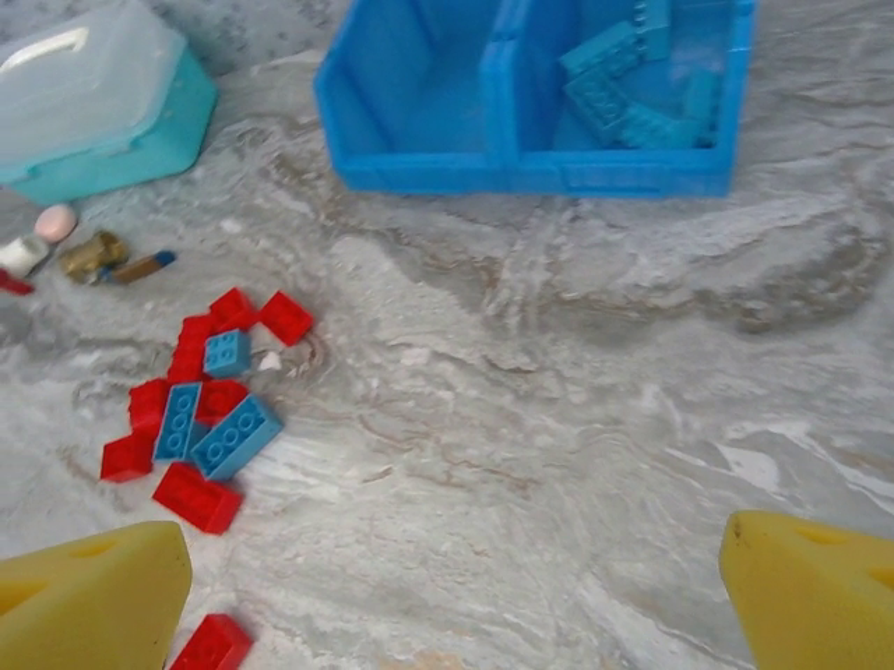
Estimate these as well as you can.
<question>gripper goes 50 cm forward, fingertips past the light blue lego at x=249, y=426?</question>
<answer>Yes.</answer>
<question>Ignoring horizontal offset, is the red lego at x=218, y=645 down or up from the light blue lego at x=249, y=426 in the frame?</question>
<answer>Down.</answer>
<question>Is the small blue lego at x=182, y=432 farther from the gripper's fingertips than 20 cm, taking the shortest straight path?</question>
<answer>Yes.</answer>
<question>As seen in the picture, which way should the gripper move horizontally to make room between itself and the light blue lego at x=249, y=426?</question>
<answer>Right.</answer>
<question>If the gripper travels 10 cm the way it's pointing, do its fingertips stop short of the point level with the red lego at x=218, y=645?</question>
<answer>Yes.</answer>
<question>OK, so which way does the red lego at x=218, y=645 need to be slid to line up with the gripper, left or right in this view?</question>
<answer>Right.</answer>
